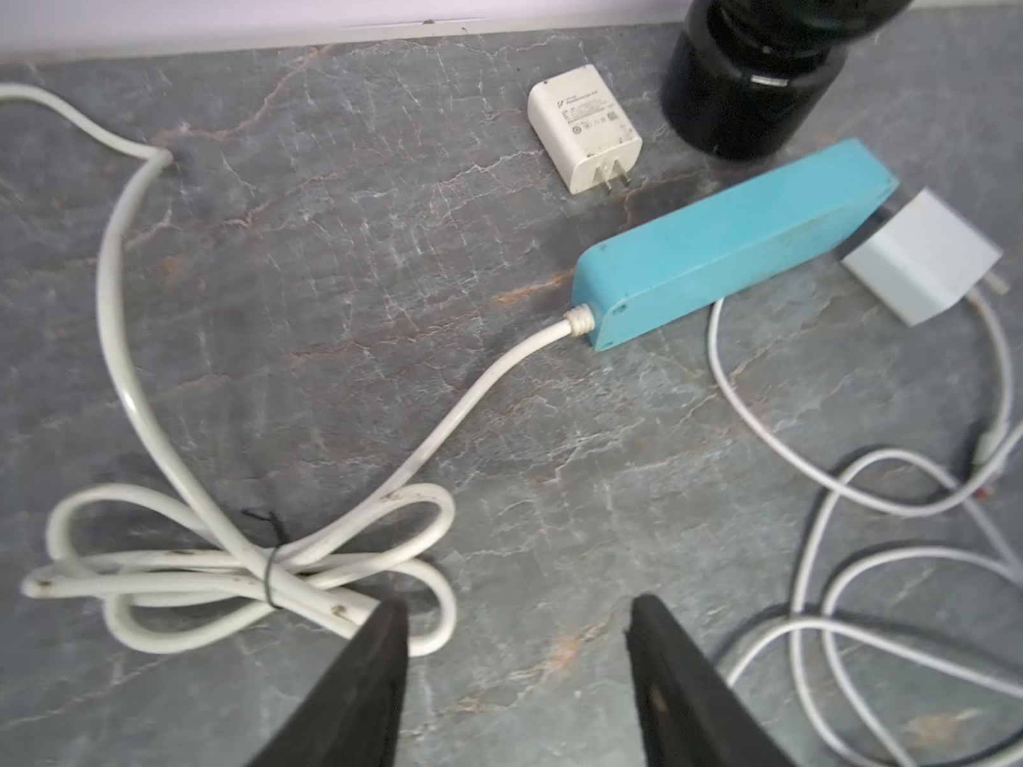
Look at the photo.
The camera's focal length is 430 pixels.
<question>Is the breadth of the small white adapter at [580, 122] smaller than 0.03 meters? Write 1 for yes and 0 for no.</question>
<answer>0</answer>
